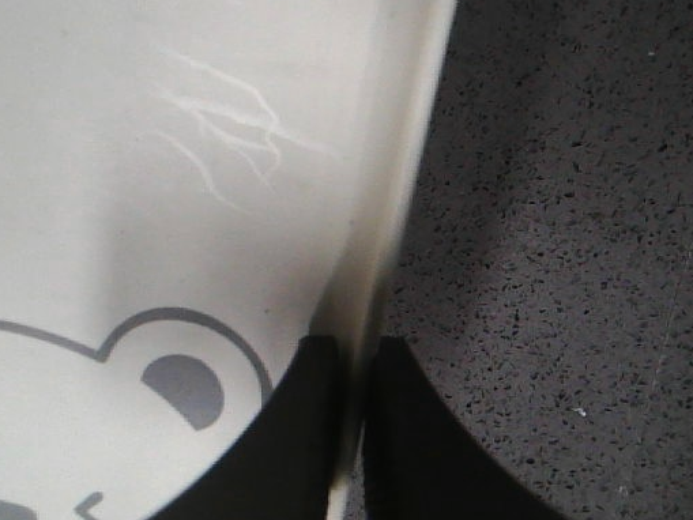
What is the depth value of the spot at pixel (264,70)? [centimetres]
~11.8 centimeters
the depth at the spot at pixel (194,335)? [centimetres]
~13.6 centimeters
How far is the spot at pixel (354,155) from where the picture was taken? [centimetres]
~12.3 centimeters
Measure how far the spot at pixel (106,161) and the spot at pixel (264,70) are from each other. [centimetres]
~3.5 centimeters
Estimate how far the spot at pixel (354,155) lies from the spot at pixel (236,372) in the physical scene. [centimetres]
~4.9 centimeters
